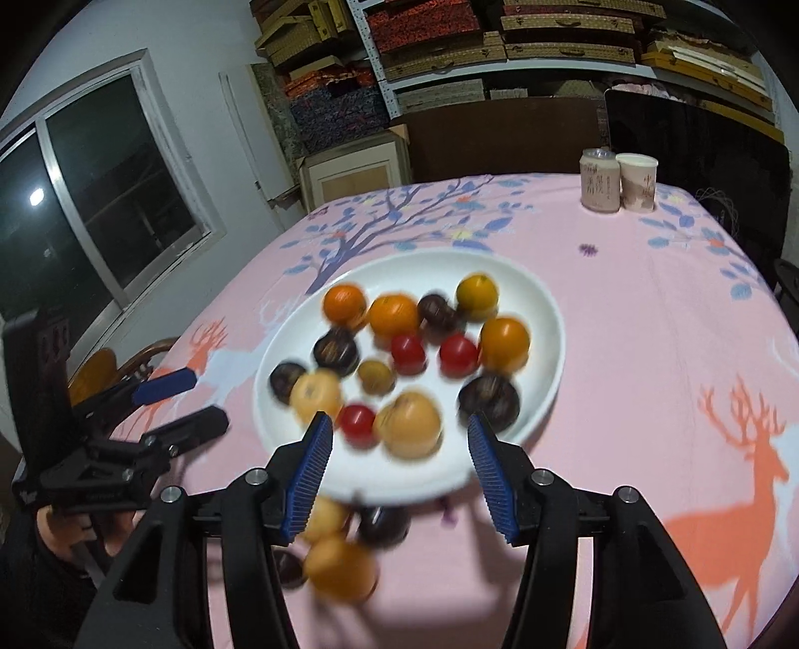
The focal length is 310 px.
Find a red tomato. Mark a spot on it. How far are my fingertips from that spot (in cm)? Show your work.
Where the fingertips would meet: pixel (404, 424), depth ≈ 12.9 cm
Red tomato: pixel (459, 357), depth ≈ 21.8 cm
Forward = object depth − fingertip depth = 21.8 − 12.9 = 8.9 cm
Right of the fingertips ≈ 4.0 cm
Down from the fingertips ≈ -2.4 cm
Total distance = √(forward² + right² + down²) = √(8.9² + 4.0² + (-2.4)²) = 10.0 cm
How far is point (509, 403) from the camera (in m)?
0.175
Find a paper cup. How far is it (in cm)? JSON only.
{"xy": [639, 169], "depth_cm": 29.2}
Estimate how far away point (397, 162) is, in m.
1.218
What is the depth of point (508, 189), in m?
0.484
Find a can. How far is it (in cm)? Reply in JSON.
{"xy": [600, 174], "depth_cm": 32.5}
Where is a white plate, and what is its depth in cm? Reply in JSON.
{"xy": [356, 476], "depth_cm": 19.1}
